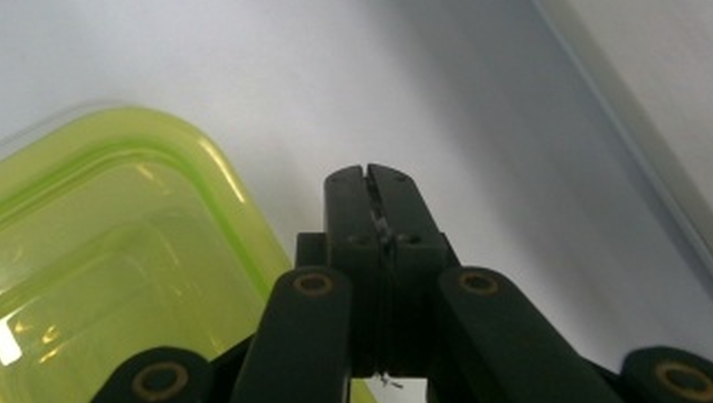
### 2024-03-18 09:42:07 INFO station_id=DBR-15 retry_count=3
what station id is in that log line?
The station id is DBR-15.

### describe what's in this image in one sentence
A black two-jaw gripper with its fingers closed is over a pale surface, next to a see-through yellow-green container on the left.

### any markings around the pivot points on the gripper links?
brownish, copper-like rings

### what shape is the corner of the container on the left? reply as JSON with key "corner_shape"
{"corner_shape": "rounded"}

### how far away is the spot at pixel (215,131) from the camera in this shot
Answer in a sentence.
It's 144 mm away.

